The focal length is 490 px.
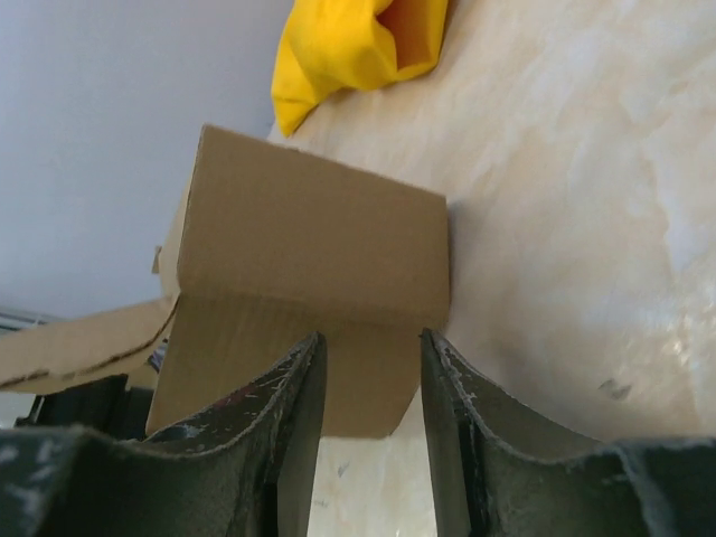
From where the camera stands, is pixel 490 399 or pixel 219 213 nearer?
pixel 490 399

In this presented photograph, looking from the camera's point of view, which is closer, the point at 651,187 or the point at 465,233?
the point at 651,187

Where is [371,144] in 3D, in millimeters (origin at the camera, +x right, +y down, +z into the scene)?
(9, -73, 288)

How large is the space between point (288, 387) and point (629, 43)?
5.04 inches

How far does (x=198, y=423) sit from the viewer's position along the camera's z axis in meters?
0.080

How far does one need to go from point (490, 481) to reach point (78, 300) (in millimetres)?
930

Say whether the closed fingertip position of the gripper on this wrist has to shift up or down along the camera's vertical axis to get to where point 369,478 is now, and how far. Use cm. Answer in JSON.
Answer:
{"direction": "down", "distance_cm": 6.0}

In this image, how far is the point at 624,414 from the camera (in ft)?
0.332

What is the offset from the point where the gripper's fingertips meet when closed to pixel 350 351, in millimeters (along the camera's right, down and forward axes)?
(-7, 5, 8)

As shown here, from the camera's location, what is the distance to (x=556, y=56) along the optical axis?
157mm

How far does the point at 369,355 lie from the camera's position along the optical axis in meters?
0.160

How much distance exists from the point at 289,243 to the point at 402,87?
0.527 feet

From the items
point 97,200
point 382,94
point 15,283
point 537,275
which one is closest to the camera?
point 537,275

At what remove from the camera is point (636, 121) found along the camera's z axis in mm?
120

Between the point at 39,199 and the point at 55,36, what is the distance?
0.791 feet

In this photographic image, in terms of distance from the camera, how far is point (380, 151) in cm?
27.4

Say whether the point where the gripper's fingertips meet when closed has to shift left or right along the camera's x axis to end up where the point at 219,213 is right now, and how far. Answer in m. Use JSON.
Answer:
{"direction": "left", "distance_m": 0.044}

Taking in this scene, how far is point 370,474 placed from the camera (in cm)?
18.8

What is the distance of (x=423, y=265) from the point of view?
16.6 cm

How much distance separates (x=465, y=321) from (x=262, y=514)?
0.345 ft

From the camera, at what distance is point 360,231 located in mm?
161

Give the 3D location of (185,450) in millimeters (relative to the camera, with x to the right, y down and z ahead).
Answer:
(-22, 24, 64)

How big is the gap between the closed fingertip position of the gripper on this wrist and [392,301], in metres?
0.014

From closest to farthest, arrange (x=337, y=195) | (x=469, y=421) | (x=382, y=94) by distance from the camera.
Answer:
1. (x=469, y=421)
2. (x=337, y=195)
3. (x=382, y=94)

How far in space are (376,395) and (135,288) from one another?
779mm

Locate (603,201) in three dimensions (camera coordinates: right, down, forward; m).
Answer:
(0.064, -0.017, 0.122)

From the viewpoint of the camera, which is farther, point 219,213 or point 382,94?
point 382,94
